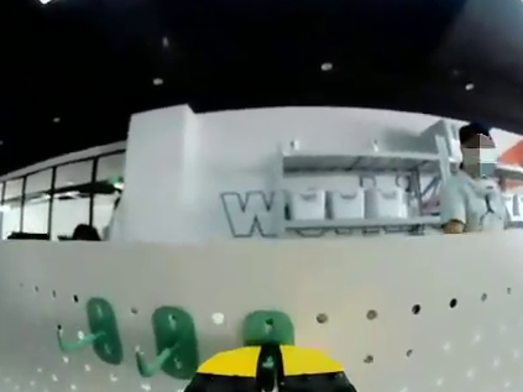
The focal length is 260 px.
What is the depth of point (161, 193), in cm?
246.1
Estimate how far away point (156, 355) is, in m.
0.13
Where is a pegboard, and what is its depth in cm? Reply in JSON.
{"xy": [463, 324], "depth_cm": 11.4}
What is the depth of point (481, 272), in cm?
11.6
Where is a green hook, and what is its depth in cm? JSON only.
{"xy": [267, 328], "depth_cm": 12.1}
